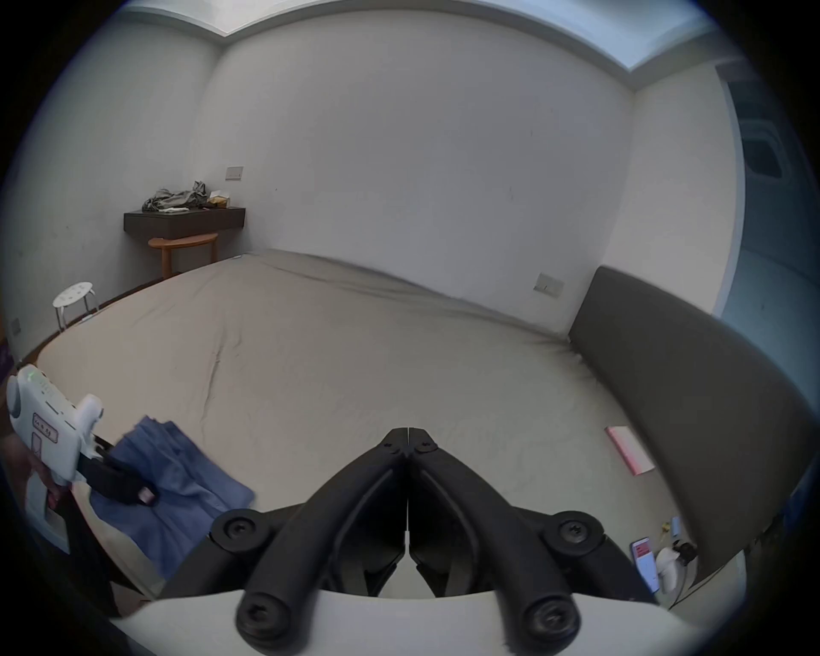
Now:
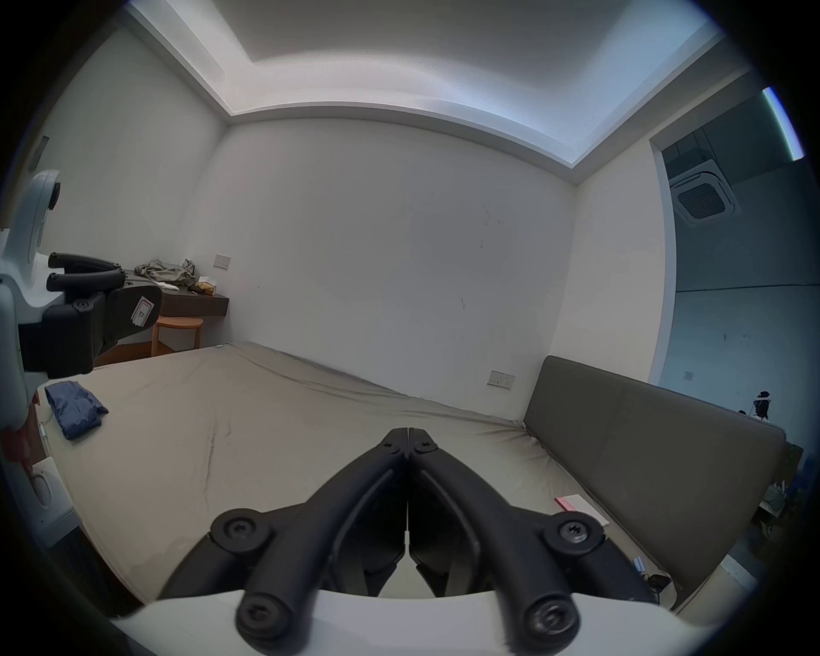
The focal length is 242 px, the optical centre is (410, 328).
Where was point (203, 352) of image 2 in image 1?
[220, 265]
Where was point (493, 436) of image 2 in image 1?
[540, 347]
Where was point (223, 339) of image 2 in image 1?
[241, 249]
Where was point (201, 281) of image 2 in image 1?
[213, 196]
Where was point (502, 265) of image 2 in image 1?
[555, 158]
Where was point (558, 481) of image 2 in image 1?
[606, 408]
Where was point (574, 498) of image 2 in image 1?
[622, 430]
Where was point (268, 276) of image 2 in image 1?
[286, 176]
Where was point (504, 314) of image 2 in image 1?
[556, 212]
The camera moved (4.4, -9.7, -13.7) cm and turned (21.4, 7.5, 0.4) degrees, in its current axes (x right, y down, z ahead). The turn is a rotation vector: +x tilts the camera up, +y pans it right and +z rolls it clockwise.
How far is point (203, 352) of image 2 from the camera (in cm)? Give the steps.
In image 1: (220, 265)
Lens distortion: too large to triangulate
Depth by eye ≈ 99.5 cm
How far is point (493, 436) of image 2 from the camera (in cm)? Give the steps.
In image 1: (540, 347)
Lens distortion: too large to triangulate
Depth by eye ≈ 116.6 cm
